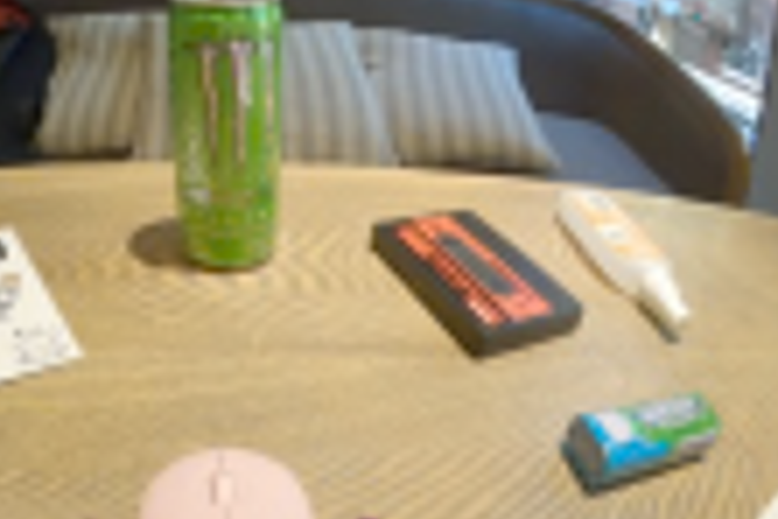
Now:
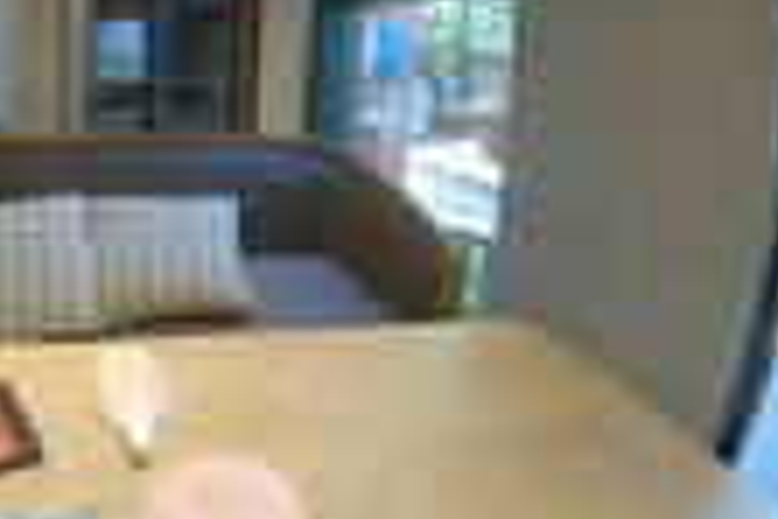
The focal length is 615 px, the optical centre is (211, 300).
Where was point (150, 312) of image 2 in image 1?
[449, 154]
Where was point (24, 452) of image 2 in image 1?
[563, 312]
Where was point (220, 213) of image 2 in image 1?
[504, 61]
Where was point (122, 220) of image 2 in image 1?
[403, 54]
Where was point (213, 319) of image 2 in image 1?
[515, 173]
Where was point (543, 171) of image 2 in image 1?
out of view
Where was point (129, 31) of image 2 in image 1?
out of view
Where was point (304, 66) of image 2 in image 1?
out of view
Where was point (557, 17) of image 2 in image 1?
out of view
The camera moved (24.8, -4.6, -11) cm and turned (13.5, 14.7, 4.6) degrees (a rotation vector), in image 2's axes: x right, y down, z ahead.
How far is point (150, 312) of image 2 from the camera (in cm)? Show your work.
Same point in image 1: (449, 154)
Lens distortion: too large to triangulate
Depth by eye ≈ 118.9 cm
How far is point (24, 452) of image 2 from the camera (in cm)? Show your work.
Same point in image 1: (563, 312)
Lens distortion: too large to triangulate
Depth by eye ≈ 42.5 cm
